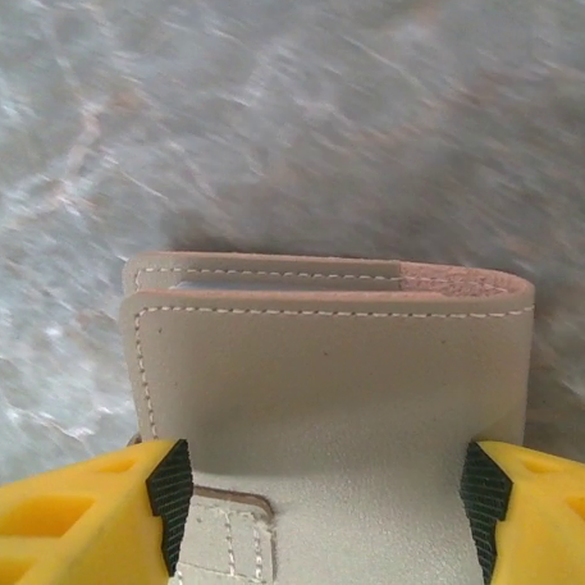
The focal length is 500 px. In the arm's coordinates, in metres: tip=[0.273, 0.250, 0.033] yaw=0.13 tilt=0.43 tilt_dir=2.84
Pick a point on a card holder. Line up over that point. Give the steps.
Card holder: at (334, 368)
Where the gripper would land: (330, 459)
Error right in the picture ≈ 0.001 m
Error up in the picture ≈ 0.019 m
Picture right, in the arm's axes = (cos(yaw), sin(yaw)) = (cos(0.13), sin(0.13)) = (0.992, 0.130)
Picture up, in the arm's axes = (-sin(yaw), cos(yaw)) = (-0.130, 0.992)
Move = error right × picture right + error up × picture up = 0.001 × (0.992, 0.130) + 0.019 × (-0.130, 0.992) = (-0.001, 0.019) m
New position = tip + move = (0.273, 0.250) + (-0.001, 0.019) = (0.272, 0.269) m
Distance to move = √((-0.001)² + 0.019²) = 0.019 m
Already lined up (within 0.02 m)? 0.019 < 0.02, so yes
